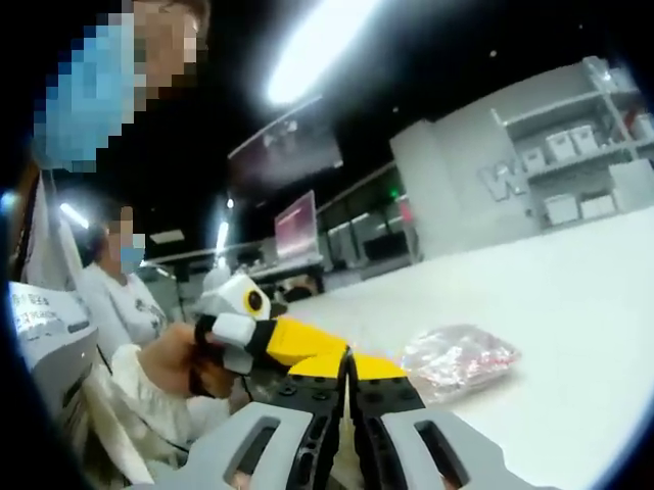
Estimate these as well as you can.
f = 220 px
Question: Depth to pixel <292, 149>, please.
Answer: Looks like 776 mm.

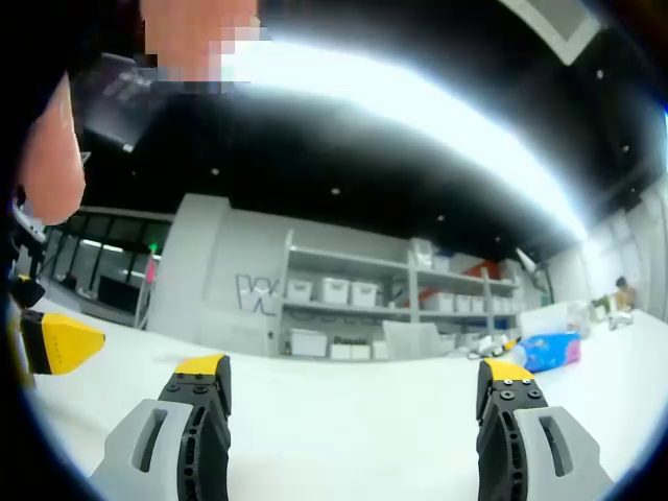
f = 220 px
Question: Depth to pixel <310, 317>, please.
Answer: Looks like 2710 mm.

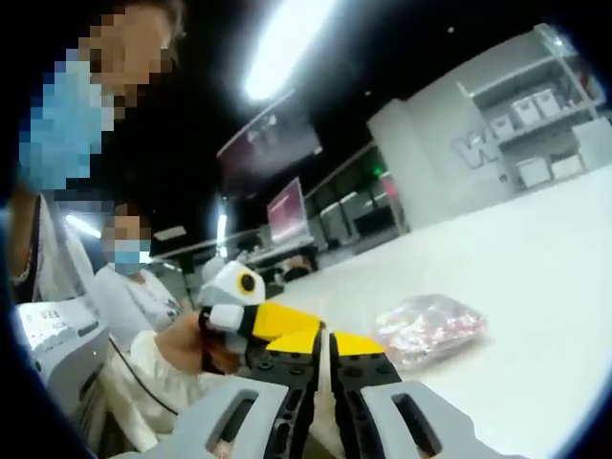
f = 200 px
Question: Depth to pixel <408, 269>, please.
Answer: Looks like 367 mm.

